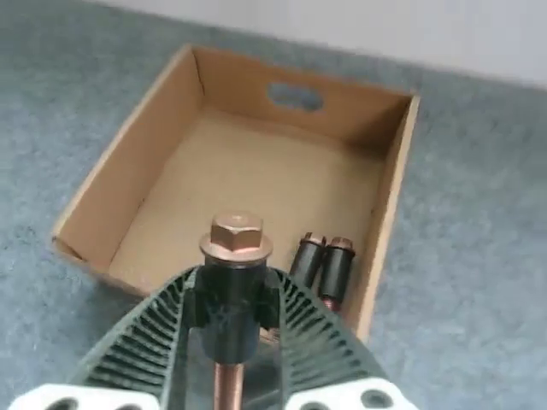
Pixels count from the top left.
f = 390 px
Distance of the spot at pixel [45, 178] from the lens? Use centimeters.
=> 34.5 cm.
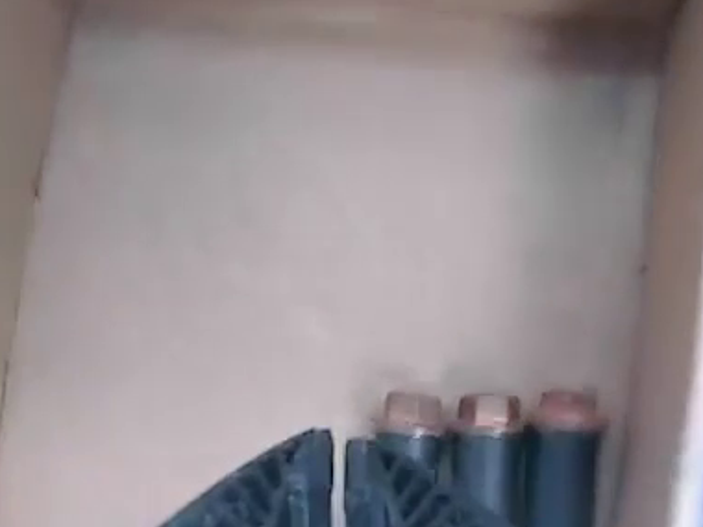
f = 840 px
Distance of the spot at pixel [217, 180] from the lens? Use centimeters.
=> 26.0 cm.
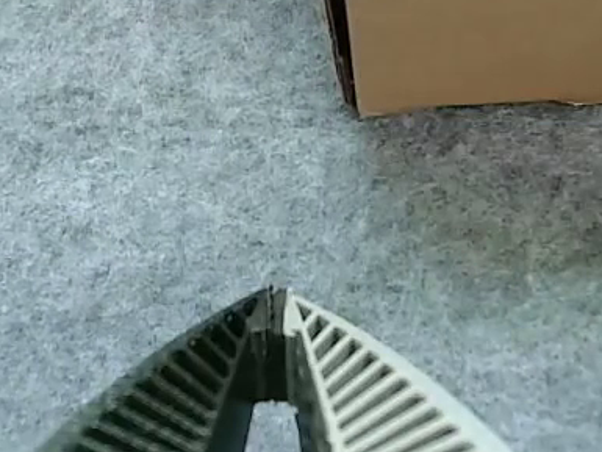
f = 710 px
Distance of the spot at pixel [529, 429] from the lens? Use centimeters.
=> 13.3 cm.
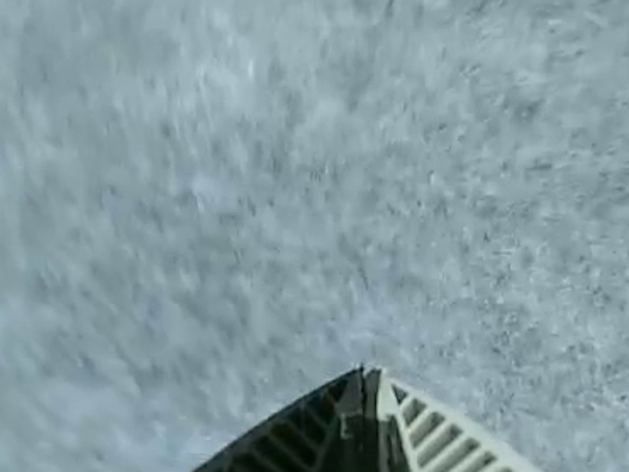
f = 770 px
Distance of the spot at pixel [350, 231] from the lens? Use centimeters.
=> 14.8 cm.
